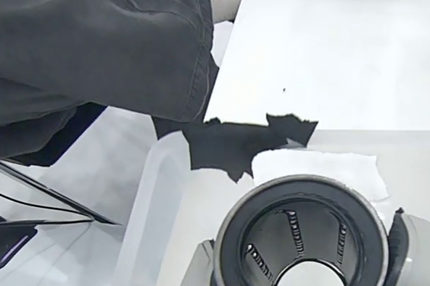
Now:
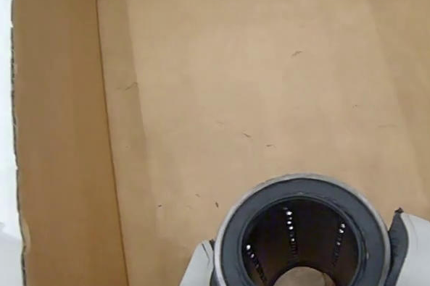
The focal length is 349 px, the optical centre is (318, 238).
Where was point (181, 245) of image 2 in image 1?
out of view
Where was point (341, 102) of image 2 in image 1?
out of view
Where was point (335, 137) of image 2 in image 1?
out of view
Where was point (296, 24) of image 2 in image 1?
out of view
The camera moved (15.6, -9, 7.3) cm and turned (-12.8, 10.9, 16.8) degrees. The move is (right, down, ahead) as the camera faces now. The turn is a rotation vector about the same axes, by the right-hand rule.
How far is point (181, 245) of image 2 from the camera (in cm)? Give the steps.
In image 1: out of view, so can't triangulate
Depth ~ 17.5 cm
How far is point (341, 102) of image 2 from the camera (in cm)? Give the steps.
In image 1: out of view, so can't triangulate
Depth ~ 18.9 cm
